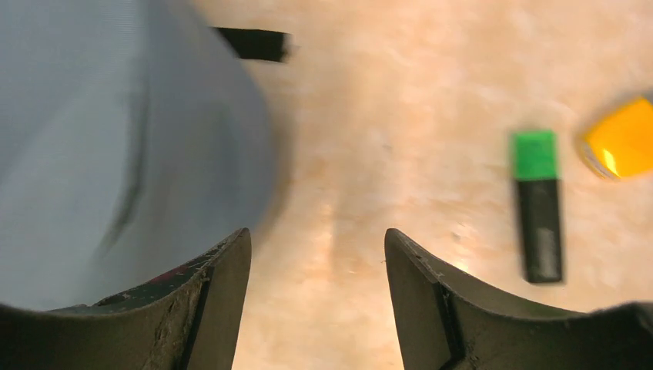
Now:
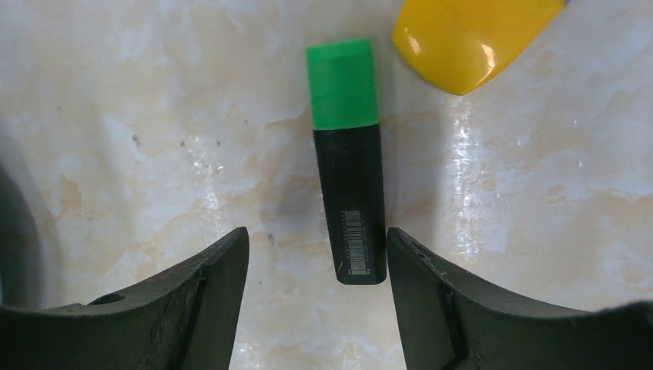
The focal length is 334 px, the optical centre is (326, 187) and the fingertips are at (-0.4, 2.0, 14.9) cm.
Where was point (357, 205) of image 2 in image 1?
[553, 228]
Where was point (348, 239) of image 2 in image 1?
[542, 249]
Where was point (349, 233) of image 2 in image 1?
[544, 245]
